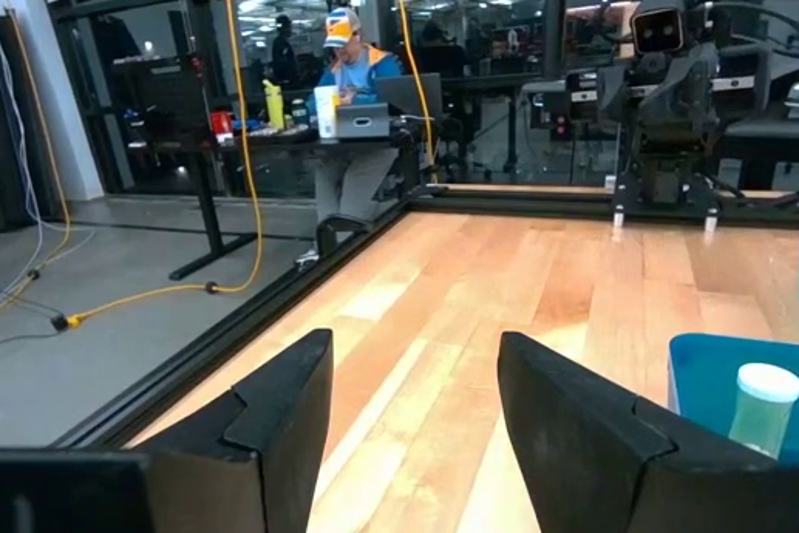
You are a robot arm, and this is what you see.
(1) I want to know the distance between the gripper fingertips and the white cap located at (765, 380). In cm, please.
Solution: Roughly 24 cm.
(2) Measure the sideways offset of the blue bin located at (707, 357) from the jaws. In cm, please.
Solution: Right: 19 cm.
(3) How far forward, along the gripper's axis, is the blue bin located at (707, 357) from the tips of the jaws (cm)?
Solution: Roughly 16 cm.
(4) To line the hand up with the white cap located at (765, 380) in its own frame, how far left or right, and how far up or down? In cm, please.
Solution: Right: 19 cm, down: 8 cm.
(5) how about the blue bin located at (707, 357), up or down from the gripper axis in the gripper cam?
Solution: Down.
